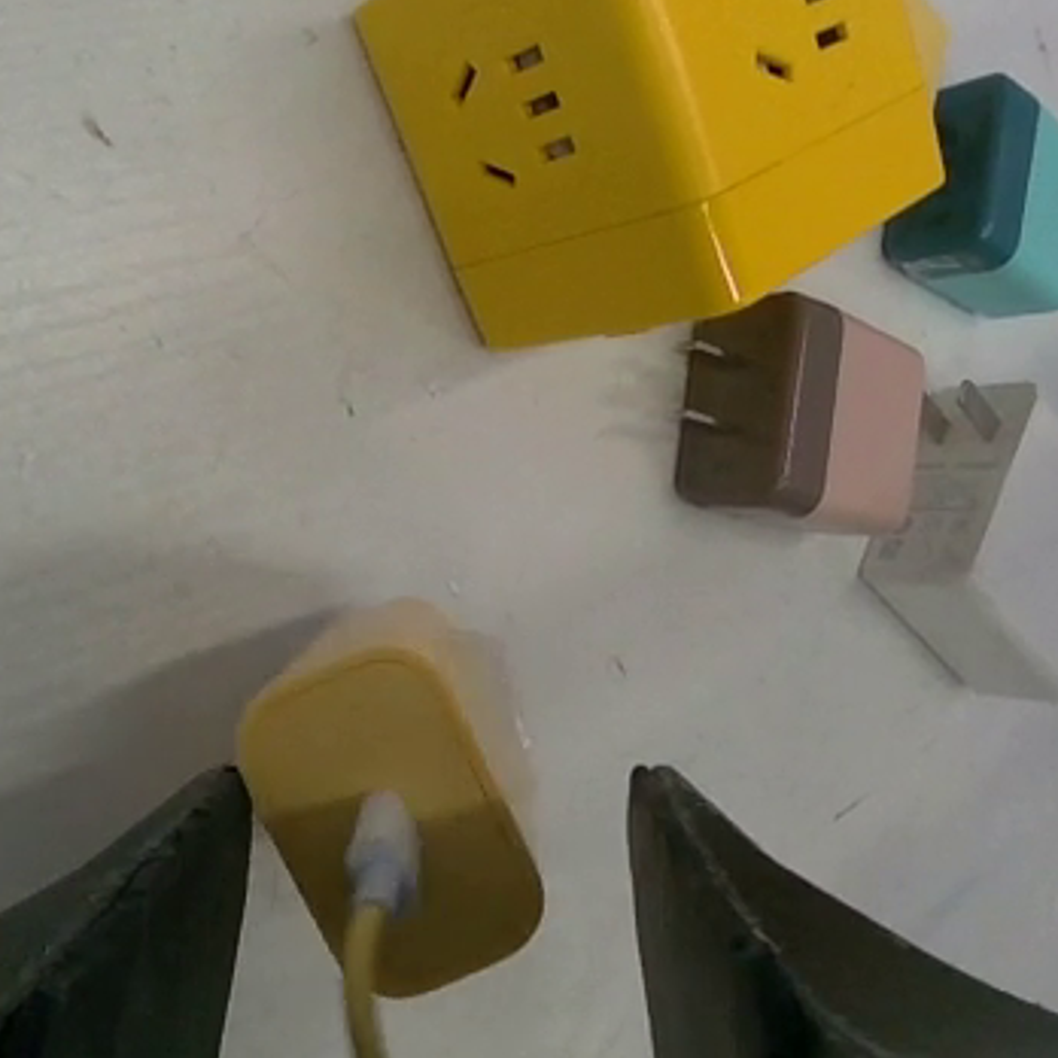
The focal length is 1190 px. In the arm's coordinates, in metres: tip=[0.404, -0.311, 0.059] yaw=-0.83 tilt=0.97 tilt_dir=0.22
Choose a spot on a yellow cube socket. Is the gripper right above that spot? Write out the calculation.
Yellow cube socket: at (658, 77)
Spot straight below the gripper: (443, 782)
Offset right in the picture ≈ 0.025 m
Offset up in the picture ≈ 0.090 m
Picture right, in the arm's axes = (cos(yaw), sin(yaw)) = (cos(-0.83), sin(-0.83)) = (0.675, -0.738)
Picture up, in the arm's axes = (-sin(yaw), cos(yaw)) = (0.738, 0.675)
Move = offset right × picture right + offset up × picture up = 0.025 × (0.675, -0.738) + 0.090 × (0.738, 0.675) = (0.083, 0.042) m
Target = tip + move = (0.404, -0.311) + (0.083, 0.042) = (0.487, -0.269) m
Distance to move = √(0.083² + 0.042²) = 0.093 m
Lined up (within 0.02 m)? 0.093 ≥ 0.02, so no
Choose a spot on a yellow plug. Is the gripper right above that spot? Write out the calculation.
Yellow plug: at (393, 795)
Spot straight below the gripper: (443, 782)
Offset right in the picture ≈ -0.012 m
Offset up in the picture ≈ 0.002 m
Picture right, in the arm's axes = (cos(yaw), sin(yaw)) = (cos(-0.83), sin(-0.83)) = (0.675, -0.738)
Picture up, in the arm's axes = (-sin(yaw), cos(yaw)) = (0.738, 0.675)
Move = offset right × picture right + offset up × picture up = -0.012 × (0.675, -0.738) + 0.002 × (0.738, 0.675) = (-0.007, 0.010) m
Target = tip + move = (0.404, -0.311) + (-0.007, 0.010) = (0.397, -0.301) m
Distance to move = √((-0.007)² + 0.010²) = 0.012 m
Lined up (within 0.02 m)? 0.012 < 0.02, so yes
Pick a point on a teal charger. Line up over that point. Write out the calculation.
Teal charger: at (986, 193)
Spot straight below the gripper: (443, 782)
Offset right in the picture ≈ 0.155 m
Offset up in the picture ≈ 0.105 m
Picture right, in the arm's axes = (cos(yaw), sin(yaw)) = (cos(-0.83), sin(-0.83)) = (0.675, -0.738)
Picture up, in the arm's axes = (-sin(yaw), cos(yaw)) = (0.738, 0.675)
Move = offset right × picture right + offset up × picture up = 0.155 × (0.675, -0.738) + 0.105 × (0.738, 0.675) = (0.182, -0.044) m
Target = tip + move = (0.404, -0.311) + (0.182, -0.044) = (0.586, -0.355) m
Distance to move = √(0.182² + (-0.044)²) = 0.187 m
Lined up already (within 0.02 m)? 0.187 ≥ 0.02, so no
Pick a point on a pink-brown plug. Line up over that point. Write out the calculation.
Pink-brown plug: at (801, 411)
Spot straight below the gripper: (443, 782)
Offset right in the picture ≈ 0.092 m
Offset up in the picture ≈ 0.054 m
Picture right, in the arm's axes = (cos(yaw), sin(yaw)) = (cos(-0.83), sin(-0.83)) = (0.675, -0.738)
Picture up, in the arm's axes = (-sin(yaw), cos(yaw)) = (0.738, 0.675)
Move = offset right × picture right + offset up × picture up = 0.092 × (0.675, -0.738) + 0.054 × (0.738, 0.675) = (0.102, -0.031) m
Target = tip + move = (0.404, -0.311) + (0.102, -0.031) = (0.506, -0.342) m
Distance to move = √(0.102² + (-0.031)²) = 0.107 m
Lined up already (within 0.02 m)? 0.107 ≥ 0.02, so no
